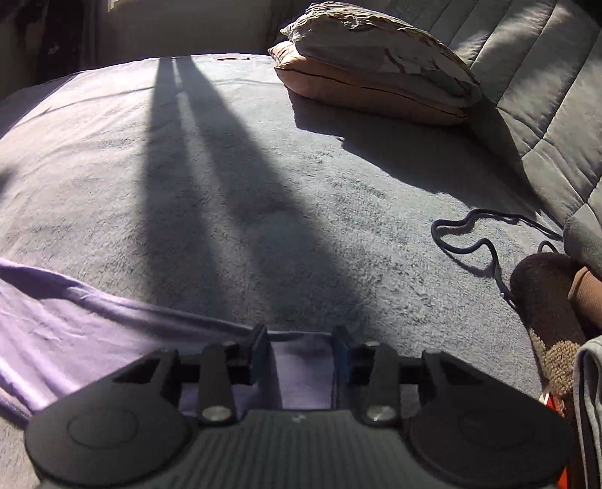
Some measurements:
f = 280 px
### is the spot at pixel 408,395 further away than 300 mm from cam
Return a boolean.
false

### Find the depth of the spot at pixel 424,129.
48.6 cm

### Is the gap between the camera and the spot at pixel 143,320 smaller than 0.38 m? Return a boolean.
true

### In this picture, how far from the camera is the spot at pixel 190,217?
21.9 cm

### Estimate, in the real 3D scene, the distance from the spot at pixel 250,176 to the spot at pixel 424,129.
41.7 cm

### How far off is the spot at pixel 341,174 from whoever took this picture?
29.3 cm

